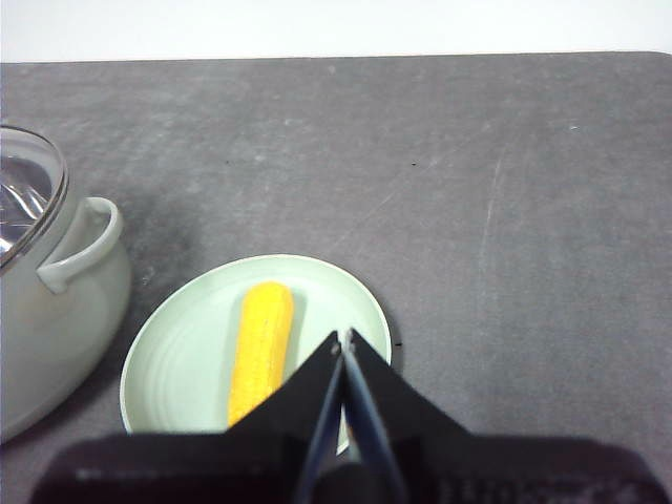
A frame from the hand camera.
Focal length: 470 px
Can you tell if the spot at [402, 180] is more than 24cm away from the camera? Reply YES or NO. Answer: YES
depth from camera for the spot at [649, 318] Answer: about 38.0cm
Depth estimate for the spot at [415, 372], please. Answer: about 36.3cm
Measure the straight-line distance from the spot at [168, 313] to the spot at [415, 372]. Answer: about 20.6cm
